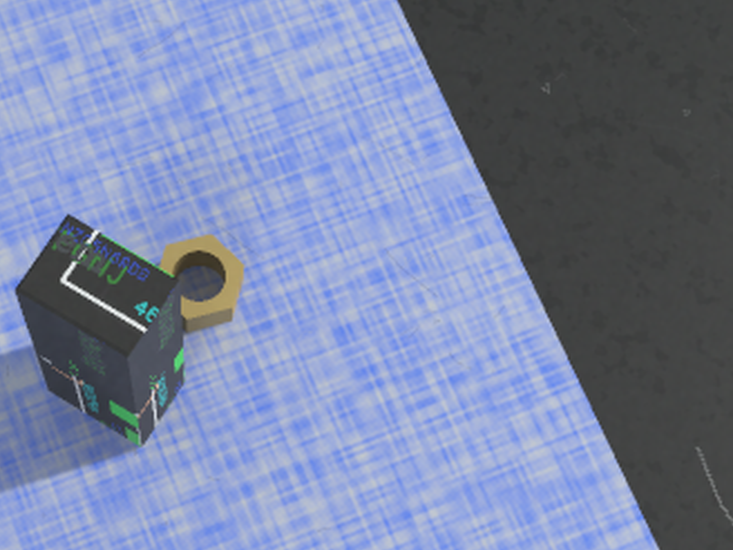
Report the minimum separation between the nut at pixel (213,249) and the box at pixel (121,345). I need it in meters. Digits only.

0.011

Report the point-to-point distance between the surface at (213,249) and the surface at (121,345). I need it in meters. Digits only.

0.078

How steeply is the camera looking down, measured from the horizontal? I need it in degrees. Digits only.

69

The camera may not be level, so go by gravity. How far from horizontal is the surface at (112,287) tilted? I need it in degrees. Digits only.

0

